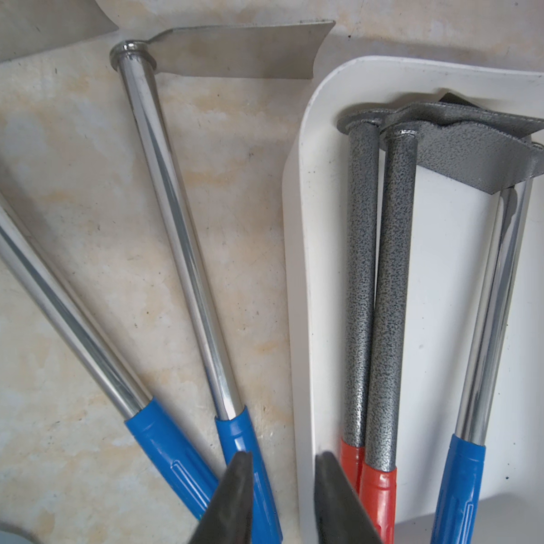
If the end effector should aim straight at the blade at (272, 51), what in-plane move is needed? In centimetres, please. Number only. Positive means left and down. [-0.1, -12.5]
is it lined up with the speckled rough-coated shaft at (402, 142) within 5 cm or not
(yes/no) No
What is the projected distance from the fingertips to the blade at (272, 51) along the approach direction? In centimetres, please. Number only. 18.8
From the fingertips, how far forward (along the gripper axis) is the speckled rough-coated shaft at (402, 142)? In centimetres, please. Number only. 17.3
